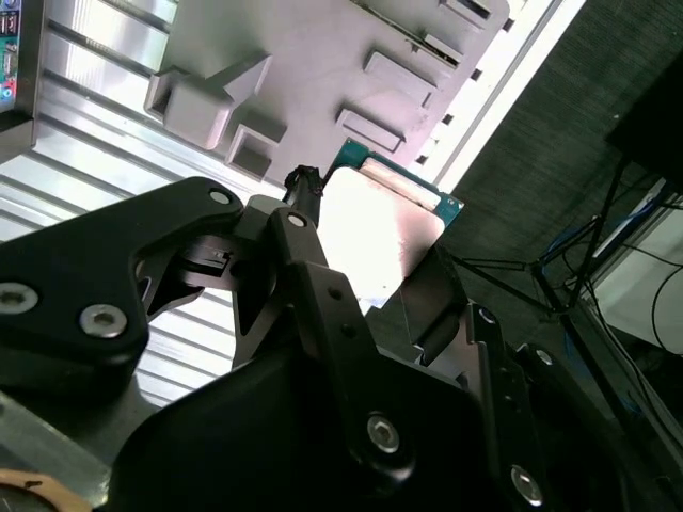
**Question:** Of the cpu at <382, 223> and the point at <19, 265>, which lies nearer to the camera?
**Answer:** the point at <19, 265>

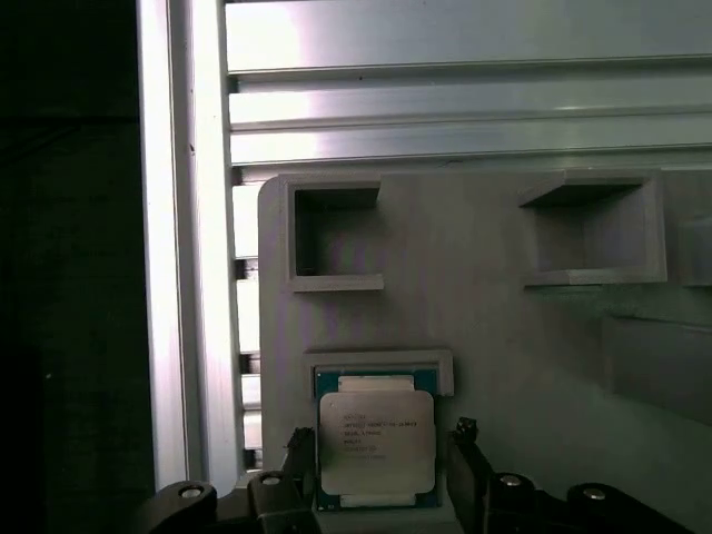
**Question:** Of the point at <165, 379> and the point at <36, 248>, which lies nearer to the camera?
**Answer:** the point at <165, 379>

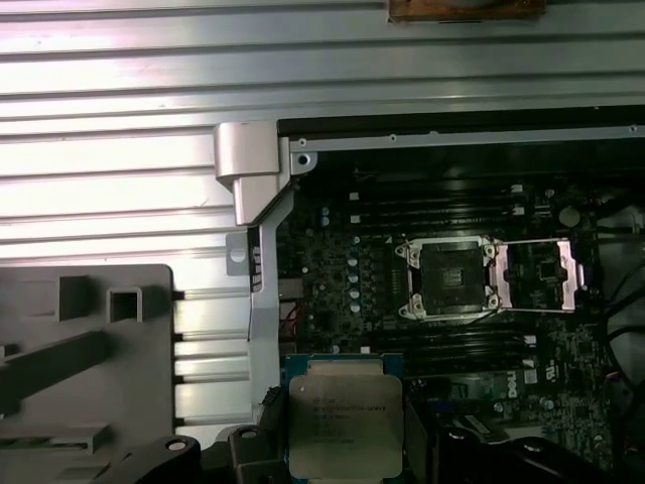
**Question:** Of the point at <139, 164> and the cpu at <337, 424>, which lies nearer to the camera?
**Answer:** the cpu at <337, 424>

